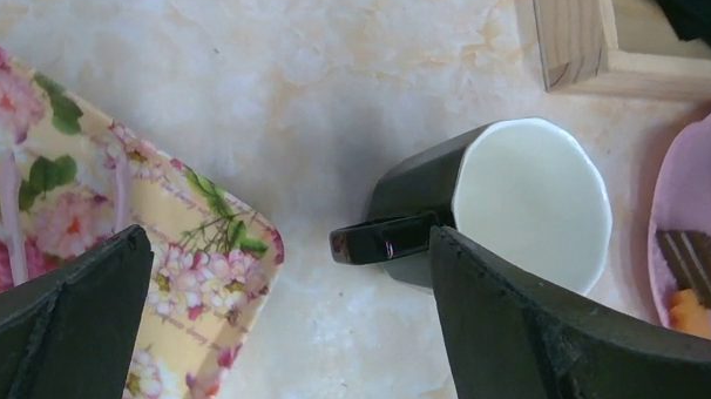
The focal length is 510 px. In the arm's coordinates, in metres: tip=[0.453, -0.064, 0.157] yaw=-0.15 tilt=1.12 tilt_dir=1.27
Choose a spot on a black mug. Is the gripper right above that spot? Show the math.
Black mug: at (506, 183)
Where the gripper would land: (215, 265)
Offset right in the picture ~ 0.114 m
Offset up in the picture ~ 0.032 m
Picture right, in the arm's axes = (cos(yaw), sin(yaw)) = (cos(-0.15), sin(-0.15)) = (0.989, -0.149)
Picture up, in the arm's axes = (-sin(yaw), cos(yaw)) = (0.149, 0.989)
Move = offset right * picture right + offset up * picture up = 0.114 * (0.989, -0.149) + 0.032 * (0.149, 0.989) = (0.118, 0.015) m
Target = tip + move = (0.453, -0.064) + (0.118, 0.015) = (0.571, -0.049) m
Distance to move = sqrt(0.118**2 + 0.015**2) = 0.119 m
Lined up (within 0.02 m)? 0.119 >= 0.02, so no
